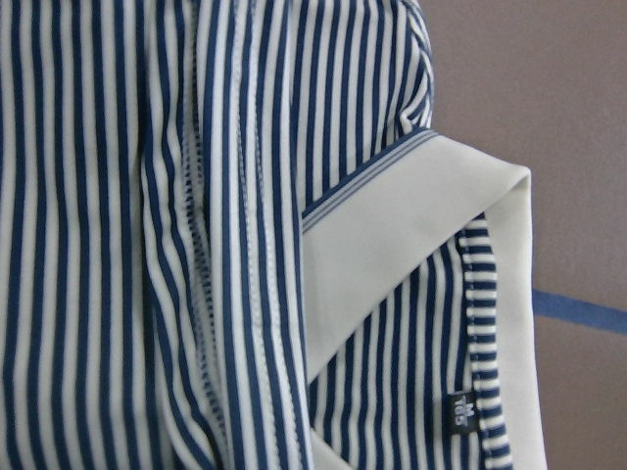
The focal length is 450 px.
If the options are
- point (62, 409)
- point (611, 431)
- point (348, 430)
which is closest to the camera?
point (62, 409)

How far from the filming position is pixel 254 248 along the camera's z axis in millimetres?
138

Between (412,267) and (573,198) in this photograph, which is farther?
(573,198)

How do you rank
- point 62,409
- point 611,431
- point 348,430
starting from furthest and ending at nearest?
point 611,431 > point 348,430 > point 62,409

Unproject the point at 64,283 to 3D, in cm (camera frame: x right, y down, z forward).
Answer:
(-7.6, 1.5, 13.8)

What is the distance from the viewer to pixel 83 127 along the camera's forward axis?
143mm

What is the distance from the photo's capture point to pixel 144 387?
0.452 feet

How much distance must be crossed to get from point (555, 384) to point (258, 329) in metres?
0.129

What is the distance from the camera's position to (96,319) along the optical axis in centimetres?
13.8

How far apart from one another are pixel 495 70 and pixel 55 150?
0.558 feet

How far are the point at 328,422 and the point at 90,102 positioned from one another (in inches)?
5.17

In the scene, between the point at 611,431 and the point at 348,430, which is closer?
the point at 348,430

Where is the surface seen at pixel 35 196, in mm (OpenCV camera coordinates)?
(-86, -11, 139)

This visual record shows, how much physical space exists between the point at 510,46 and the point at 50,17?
17.5 centimetres

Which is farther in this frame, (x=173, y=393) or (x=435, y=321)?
(x=435, y=321)

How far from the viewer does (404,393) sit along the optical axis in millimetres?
161

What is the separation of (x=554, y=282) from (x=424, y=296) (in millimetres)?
63

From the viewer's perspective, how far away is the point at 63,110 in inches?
5.61

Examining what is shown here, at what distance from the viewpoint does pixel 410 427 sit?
0.525ft

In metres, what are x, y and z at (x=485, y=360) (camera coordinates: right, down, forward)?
(0.062, 0.047, 0.166)

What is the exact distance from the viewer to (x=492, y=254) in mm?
167

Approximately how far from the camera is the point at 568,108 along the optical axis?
198 millimetres

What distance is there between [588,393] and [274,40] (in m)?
0.186
